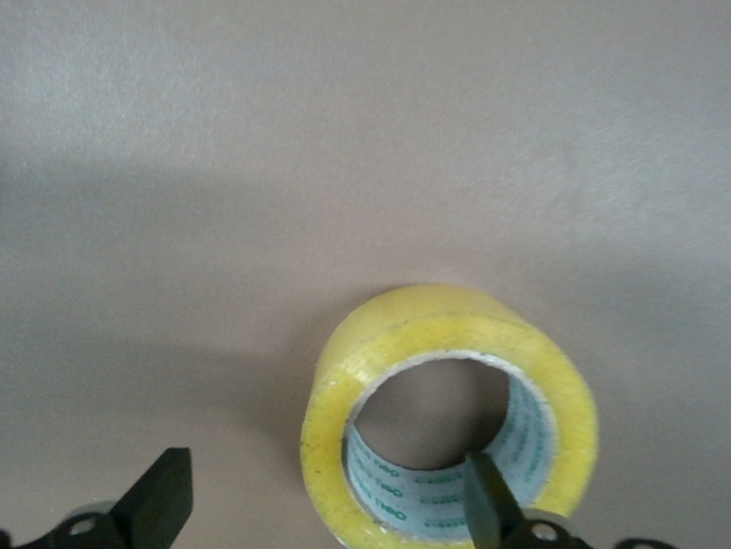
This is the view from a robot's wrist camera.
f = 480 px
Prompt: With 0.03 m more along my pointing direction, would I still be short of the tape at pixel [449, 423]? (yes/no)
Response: Yes.

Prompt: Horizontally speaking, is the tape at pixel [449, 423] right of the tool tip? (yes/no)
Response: Yes.

